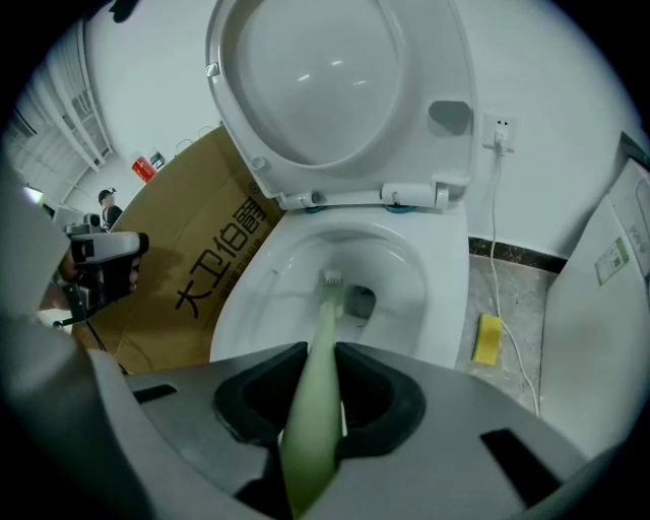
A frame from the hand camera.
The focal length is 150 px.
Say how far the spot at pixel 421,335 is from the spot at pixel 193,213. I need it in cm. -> around 45.0 centimeters
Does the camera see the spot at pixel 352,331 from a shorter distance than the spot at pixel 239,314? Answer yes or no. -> no
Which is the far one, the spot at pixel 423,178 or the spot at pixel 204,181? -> the spot at pixel 204,181
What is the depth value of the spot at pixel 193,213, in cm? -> around 27.1 centimeters
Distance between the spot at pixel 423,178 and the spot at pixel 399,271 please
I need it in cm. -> around 15.3 centimeters
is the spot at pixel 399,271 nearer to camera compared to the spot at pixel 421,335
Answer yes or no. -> no
